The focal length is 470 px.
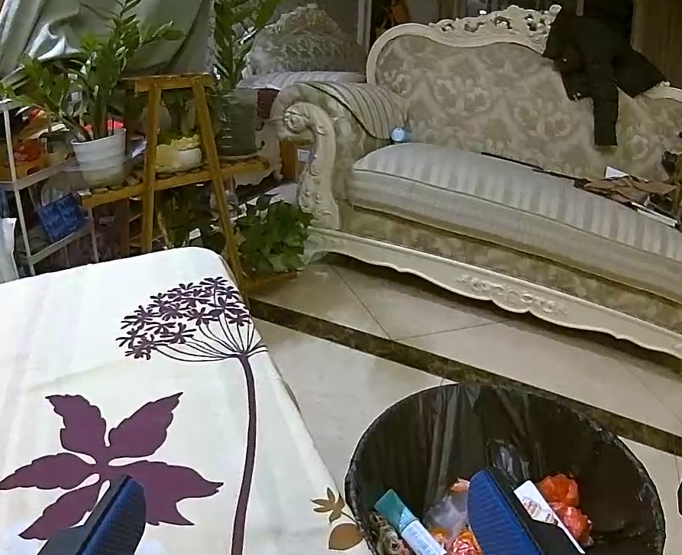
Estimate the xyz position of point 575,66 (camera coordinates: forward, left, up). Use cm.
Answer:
(166.7, -98.8, 92.5)

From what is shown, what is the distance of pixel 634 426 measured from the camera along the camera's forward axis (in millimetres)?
1154

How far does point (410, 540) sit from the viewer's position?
0.335 m

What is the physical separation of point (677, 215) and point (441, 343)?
3.364 ft

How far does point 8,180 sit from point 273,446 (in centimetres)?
126.7

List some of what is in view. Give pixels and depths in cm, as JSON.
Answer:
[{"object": "bin", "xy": [421, 440], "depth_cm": 40.5}]

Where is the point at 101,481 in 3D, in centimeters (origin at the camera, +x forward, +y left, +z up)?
(21.2, 13.0, -10.7)

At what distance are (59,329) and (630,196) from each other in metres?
1.652

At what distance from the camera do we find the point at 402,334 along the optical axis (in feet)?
4.828

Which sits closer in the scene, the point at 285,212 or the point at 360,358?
the point at 360,358

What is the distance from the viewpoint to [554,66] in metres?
1.746

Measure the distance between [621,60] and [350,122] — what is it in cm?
127.2

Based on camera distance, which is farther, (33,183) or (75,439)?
(33,183)

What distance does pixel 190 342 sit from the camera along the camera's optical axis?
32.9cm

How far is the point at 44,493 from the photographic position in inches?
7.78

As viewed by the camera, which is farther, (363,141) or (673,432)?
(363,141)

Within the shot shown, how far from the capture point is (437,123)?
6.467ft

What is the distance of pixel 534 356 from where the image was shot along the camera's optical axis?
1.421m
